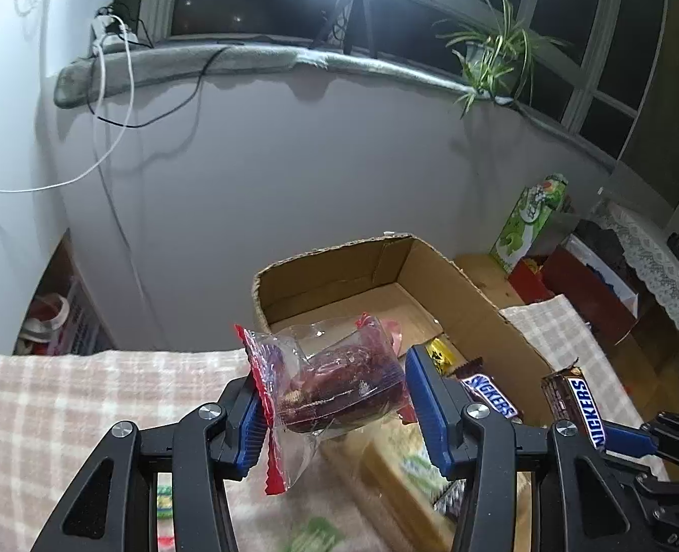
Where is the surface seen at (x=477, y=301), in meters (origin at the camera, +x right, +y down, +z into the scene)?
(0.117, 0.022, 0.245)

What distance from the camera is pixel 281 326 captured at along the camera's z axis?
250 mm

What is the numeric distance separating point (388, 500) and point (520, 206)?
817 millimetres

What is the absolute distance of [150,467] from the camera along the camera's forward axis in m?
0.06

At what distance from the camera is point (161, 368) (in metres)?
0.20

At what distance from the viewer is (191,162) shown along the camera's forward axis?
46.7 cm

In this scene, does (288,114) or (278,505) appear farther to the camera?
(288,114)

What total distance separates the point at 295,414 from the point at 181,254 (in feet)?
1.97

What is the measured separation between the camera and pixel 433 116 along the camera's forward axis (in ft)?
1.71

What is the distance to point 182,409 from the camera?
0.18 m

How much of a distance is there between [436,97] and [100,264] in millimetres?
779

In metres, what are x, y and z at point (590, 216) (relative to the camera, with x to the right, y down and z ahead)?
(0.959, -0.226, 0.879)

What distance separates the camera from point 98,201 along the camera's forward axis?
1.463ft

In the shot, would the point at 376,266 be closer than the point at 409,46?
Yes

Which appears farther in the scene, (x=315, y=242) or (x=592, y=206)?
(x=592, y=206)

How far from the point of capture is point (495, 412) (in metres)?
0.07

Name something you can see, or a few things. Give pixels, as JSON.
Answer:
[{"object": "clear bag", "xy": [337, 381]}]

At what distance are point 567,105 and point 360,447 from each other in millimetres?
2203
